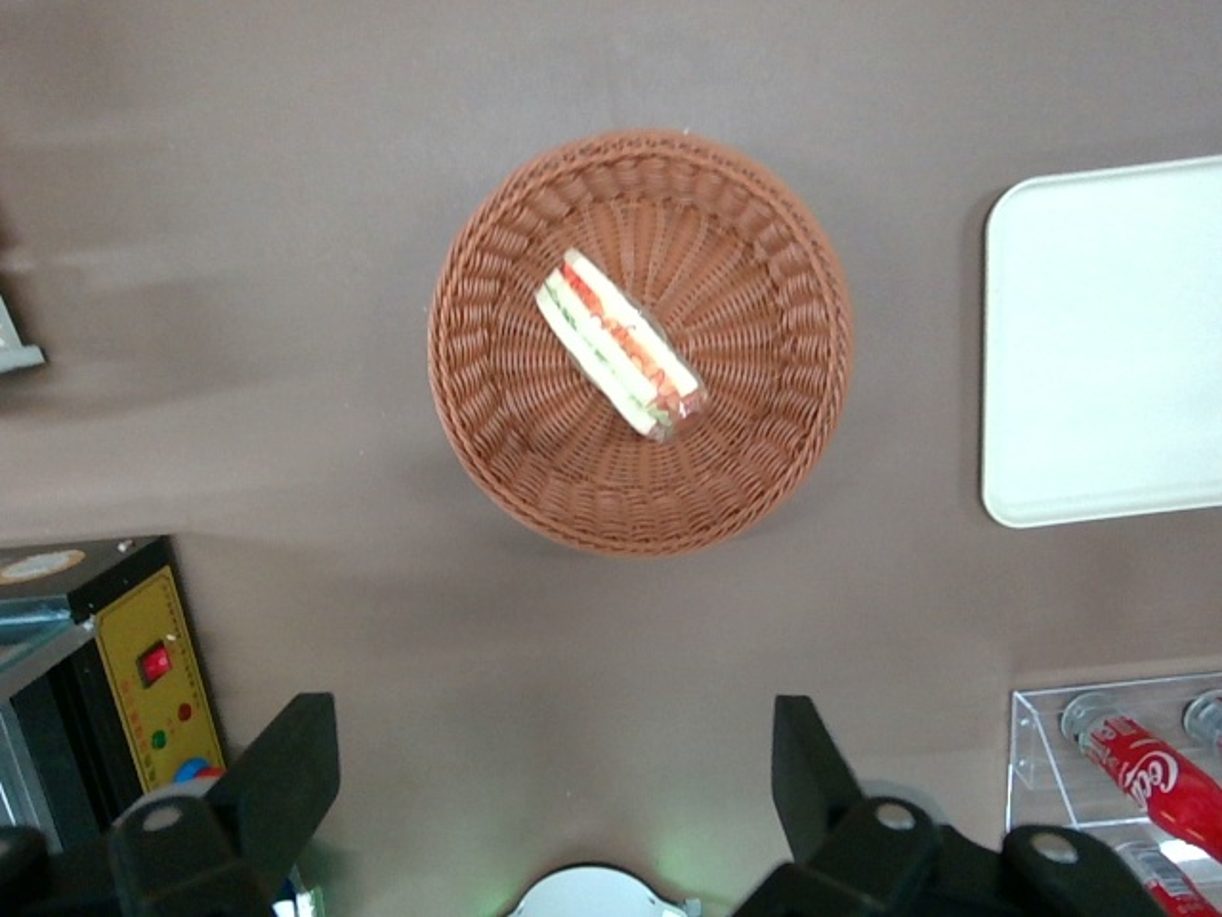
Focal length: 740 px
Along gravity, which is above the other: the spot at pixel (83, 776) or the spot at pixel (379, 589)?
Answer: the spot at pixel (83, 776)
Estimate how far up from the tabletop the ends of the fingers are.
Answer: around 16.8 in
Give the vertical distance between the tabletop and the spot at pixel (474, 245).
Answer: around 2.2 in
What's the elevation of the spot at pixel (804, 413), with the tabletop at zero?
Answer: around 1.6 in
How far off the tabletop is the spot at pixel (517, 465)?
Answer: around 1.1 in
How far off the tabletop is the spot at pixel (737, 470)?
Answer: around 0.9 in
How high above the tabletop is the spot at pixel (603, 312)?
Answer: around 3.1 in
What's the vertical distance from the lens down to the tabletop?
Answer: around 22.4 in
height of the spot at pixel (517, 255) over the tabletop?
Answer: around 0.6 in
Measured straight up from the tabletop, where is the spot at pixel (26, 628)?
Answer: around 5.3 in
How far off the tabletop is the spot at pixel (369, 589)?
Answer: around 0.0 in
